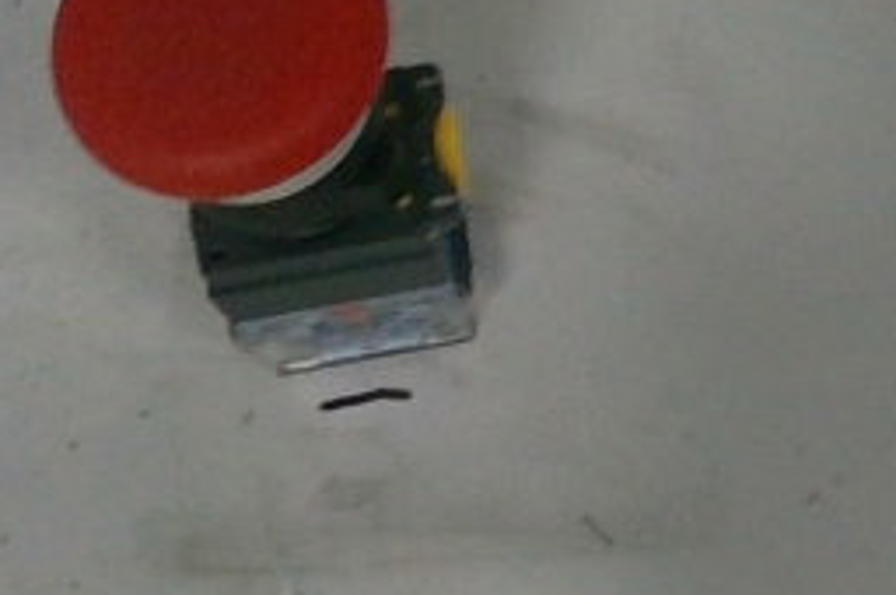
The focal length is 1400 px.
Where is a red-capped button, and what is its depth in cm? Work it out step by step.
Pixel: (218, 33)
Edges: (54, 45), (386, 45)
Apparent span = 386 - 54 = 332 px
Actual span ≈ 3.7 cm
Depth = focal length × actual span / apparent span = 1400 × 3.7 / 332 = 15.6 cm
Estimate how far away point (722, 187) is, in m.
0.220
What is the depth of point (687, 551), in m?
0.206
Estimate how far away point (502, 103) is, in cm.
22.6
